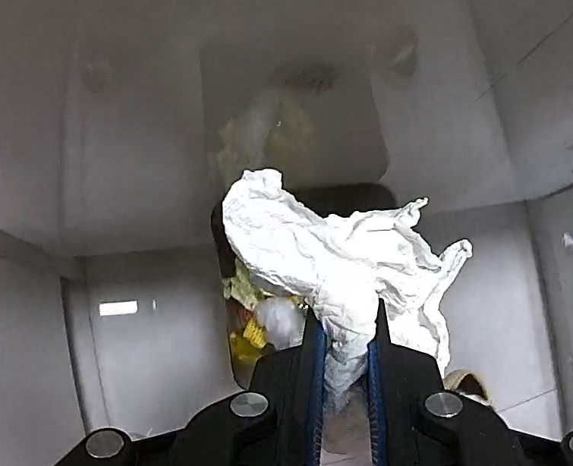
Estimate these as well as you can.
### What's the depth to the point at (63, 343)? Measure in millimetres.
Roughly 636 mm from the viewpoint.

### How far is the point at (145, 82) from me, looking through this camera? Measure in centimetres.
The camera is 21.1 cm from the point at (145, 82).

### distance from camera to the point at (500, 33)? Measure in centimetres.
Looks like 19.8 cm.

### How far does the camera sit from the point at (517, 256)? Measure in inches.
Estimated at 34.3 in.

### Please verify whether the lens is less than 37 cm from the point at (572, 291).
No.

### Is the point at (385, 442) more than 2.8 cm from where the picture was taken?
Yes.

